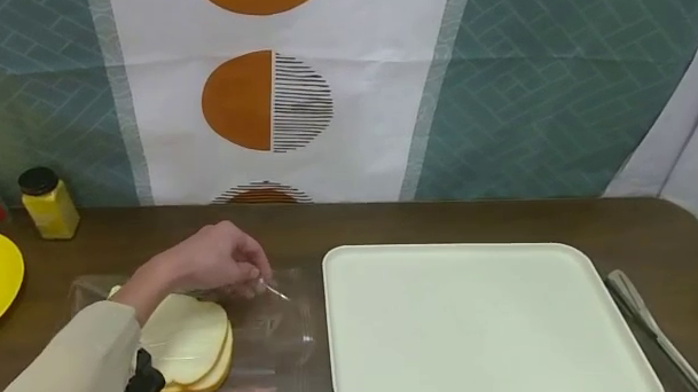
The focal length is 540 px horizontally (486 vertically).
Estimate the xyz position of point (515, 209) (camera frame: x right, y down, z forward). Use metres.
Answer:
(0.221, 0.020, 0.782)

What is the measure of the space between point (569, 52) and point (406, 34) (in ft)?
0.583

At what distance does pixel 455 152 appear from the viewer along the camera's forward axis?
700 millimetres

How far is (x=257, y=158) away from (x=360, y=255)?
0.605 feet

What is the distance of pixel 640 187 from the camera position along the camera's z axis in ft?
2.527

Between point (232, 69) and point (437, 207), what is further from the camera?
point (437, 207)

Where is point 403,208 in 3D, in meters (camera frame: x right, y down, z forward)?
(0.073, 0.019, 0.765)

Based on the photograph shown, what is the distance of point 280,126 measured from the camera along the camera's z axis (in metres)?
0.643

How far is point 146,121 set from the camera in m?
0.602

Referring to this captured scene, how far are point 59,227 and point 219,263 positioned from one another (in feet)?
0.908

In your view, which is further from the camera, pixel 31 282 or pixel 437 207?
pixel 437 207

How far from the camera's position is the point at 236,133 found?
0.640m

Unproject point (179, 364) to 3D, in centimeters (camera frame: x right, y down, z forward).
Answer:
(-16.3, 18.1, 50.7)

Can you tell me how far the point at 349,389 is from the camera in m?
0.530

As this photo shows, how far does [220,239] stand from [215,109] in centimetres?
19.3

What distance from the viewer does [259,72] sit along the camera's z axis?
23.26 inches

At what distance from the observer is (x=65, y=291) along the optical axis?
1.997ft

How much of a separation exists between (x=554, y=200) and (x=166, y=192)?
0.519 m

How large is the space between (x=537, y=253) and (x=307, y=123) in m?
0.310

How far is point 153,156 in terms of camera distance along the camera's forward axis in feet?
2.103
